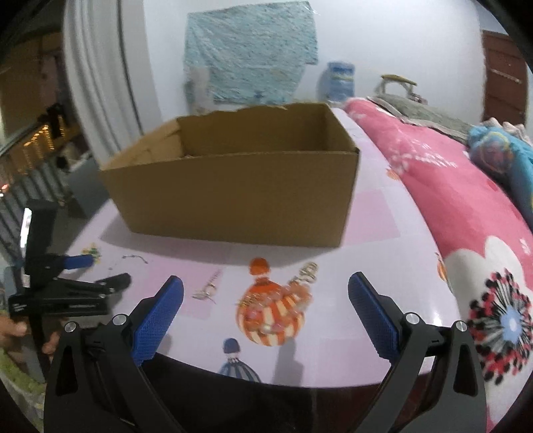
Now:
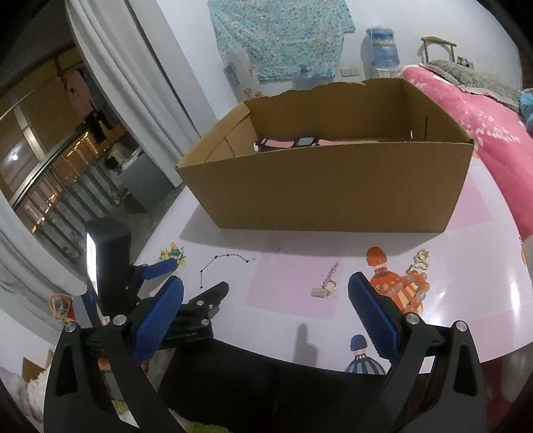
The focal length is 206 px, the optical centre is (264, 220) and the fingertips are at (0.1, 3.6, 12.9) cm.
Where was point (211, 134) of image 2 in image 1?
[136, 144]
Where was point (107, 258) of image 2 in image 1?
[34, 229]
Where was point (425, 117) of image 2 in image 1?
[333, 139]
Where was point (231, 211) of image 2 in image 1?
[142, 216]
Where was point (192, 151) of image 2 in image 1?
[116, 158]
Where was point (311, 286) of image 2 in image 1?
[193, 288]
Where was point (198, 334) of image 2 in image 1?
[94, 307]
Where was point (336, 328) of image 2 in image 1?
[211, 329]
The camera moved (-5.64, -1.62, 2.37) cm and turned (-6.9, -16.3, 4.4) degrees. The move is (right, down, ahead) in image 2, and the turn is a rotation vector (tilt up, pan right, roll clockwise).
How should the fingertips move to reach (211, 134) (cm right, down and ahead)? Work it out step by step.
Match in image 1: (136, 144)
Lens distortion: too large to triangulate
Estimated depth ≈ 27.2 cm
Right of the camera ≈ -7.7 cm
Down from the camera ≈ -12.5 cm
Offset = (right, down, depth) - fingertips = (-7.7, -12.5, 27.2) - (0.1, 3.6, 12.9) = (-7.8, -16.1, 14.3) cm
Between the fingers? no
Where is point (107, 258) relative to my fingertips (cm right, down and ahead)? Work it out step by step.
Match in image 1: (34, 229)
Lens distortion: too large to triangulate
Estimated depth ≈ 11.5 cm
Right of the camera ≈ -11.4 cm
Down from the camera ≈ 2.8 cm
Offset = (right, down, depth) - fingertips = (-11.4, 2.8, 11.5) - (0.1, 3.6, 12.9) = (-11.5, -0.8, -1.4) cm
Between the fingers? no
